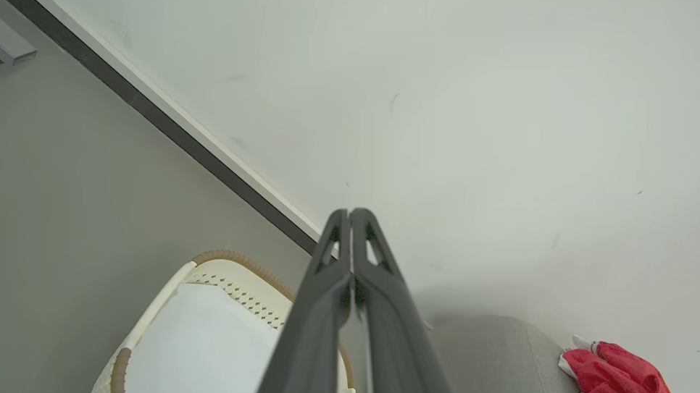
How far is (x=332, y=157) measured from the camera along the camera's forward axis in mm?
658

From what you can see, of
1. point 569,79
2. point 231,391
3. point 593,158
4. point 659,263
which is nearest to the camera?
point 231,391

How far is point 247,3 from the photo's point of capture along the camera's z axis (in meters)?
0.52

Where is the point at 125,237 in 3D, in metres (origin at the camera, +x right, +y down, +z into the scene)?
(-0.335, 0.062, 0.514)

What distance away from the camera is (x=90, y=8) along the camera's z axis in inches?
21.63

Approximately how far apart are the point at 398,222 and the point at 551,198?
286mm

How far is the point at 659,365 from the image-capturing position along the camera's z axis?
889 mm

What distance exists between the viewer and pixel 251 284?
1.616 ft

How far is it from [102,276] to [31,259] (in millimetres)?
83

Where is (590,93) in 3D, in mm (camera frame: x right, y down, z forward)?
(370, -159, 535)

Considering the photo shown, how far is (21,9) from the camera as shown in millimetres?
547

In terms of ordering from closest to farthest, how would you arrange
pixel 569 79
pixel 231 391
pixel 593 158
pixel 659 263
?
pixel 231 391
pixel 569 79
pixel 593 158
pixel 659 263

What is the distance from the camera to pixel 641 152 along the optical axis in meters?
0.58

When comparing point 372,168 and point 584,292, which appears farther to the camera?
point 584,292

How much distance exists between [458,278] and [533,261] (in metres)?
0.16

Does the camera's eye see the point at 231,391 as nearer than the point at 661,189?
Yes

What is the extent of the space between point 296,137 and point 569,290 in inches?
26.57

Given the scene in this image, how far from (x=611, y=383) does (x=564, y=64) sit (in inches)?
19.52

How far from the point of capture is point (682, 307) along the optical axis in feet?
2.50

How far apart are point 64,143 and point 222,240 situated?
0.29 m

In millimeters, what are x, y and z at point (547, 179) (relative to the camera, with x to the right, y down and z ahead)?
(352, -30, 629)

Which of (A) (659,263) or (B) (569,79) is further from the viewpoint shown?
(A) (659,263)

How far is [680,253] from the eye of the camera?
26.85 inches
